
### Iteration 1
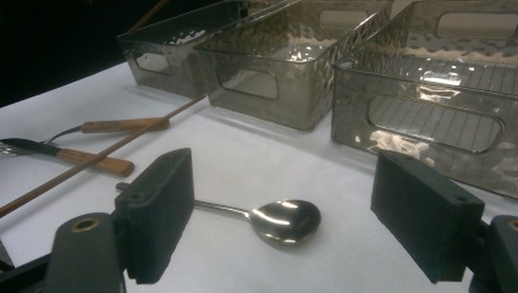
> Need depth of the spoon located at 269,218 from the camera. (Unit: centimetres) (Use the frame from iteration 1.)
18.2

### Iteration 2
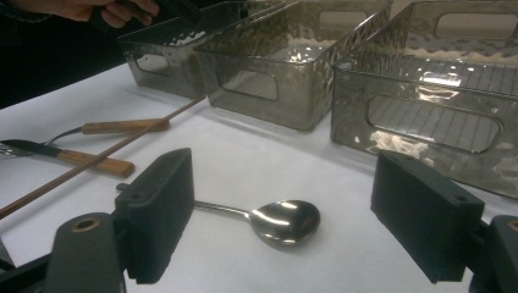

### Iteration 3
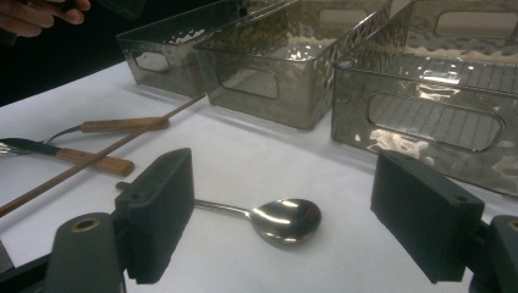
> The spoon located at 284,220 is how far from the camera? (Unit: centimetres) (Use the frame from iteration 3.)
17.7
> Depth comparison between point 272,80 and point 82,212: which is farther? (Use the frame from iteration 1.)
point 272,80
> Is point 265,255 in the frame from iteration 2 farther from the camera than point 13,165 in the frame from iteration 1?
No
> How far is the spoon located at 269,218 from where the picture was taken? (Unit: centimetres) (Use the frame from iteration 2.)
18.3
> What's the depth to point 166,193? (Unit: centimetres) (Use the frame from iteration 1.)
7.3
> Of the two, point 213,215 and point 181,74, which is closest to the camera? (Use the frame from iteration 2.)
point 213,215
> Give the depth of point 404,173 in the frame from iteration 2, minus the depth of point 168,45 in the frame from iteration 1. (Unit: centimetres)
-25.5
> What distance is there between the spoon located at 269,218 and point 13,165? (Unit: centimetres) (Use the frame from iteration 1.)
30.3
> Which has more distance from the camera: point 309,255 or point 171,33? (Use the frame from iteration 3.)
point 171,33
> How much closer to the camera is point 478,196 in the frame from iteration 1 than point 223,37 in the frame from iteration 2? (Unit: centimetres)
15.6
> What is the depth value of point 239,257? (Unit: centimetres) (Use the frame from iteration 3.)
17.7
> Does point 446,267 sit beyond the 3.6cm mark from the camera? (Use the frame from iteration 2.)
Yes
